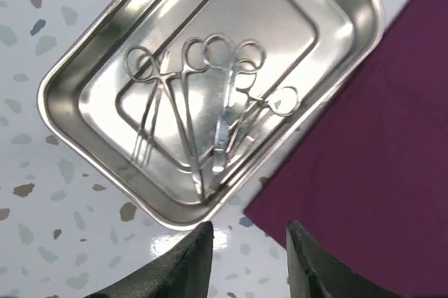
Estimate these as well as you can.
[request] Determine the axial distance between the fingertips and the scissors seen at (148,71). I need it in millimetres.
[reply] Around 175 millimetres
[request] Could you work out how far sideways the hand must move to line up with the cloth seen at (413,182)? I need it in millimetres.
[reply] Right 145 millimetres
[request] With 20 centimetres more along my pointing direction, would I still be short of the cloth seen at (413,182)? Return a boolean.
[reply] False
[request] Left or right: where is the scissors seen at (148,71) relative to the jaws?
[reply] Left
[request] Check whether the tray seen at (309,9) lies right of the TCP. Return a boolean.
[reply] True
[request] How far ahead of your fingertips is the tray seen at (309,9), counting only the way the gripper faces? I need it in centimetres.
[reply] Around 21.5 centimetres
